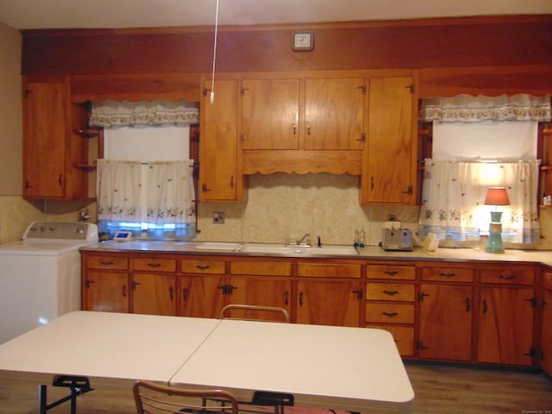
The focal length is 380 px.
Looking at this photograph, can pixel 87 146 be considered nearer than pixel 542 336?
No

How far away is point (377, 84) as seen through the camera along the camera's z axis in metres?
3.05

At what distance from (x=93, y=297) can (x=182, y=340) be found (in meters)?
1.99

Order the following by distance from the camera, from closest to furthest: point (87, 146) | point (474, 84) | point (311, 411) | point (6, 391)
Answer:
point (311, 411), point (6, 391), point (474, 84), point (87, 146)

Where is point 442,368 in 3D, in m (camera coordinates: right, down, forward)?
(1.25, 1.22, 2.84)

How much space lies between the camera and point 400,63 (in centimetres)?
305

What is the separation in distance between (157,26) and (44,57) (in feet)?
3.53

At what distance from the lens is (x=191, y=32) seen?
321cm

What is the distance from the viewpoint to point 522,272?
2.74 meters

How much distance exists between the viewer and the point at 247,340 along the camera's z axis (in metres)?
1.52

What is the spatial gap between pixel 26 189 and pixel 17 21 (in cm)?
142

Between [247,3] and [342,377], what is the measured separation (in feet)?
8.58

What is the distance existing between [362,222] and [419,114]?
1.05m

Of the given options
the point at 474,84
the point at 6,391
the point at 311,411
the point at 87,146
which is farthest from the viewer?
the point at 87,146

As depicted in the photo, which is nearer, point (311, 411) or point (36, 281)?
point (311, 411)

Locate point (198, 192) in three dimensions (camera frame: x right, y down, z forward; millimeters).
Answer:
(-680, -125, 3330)

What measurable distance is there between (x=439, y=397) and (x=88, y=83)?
3667 millimetres

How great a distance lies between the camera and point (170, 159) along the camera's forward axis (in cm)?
352

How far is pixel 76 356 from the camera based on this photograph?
1350mm

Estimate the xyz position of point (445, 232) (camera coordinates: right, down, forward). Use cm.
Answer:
(144, 22, 322)

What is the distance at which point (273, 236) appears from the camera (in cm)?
348

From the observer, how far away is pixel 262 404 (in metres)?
1.17
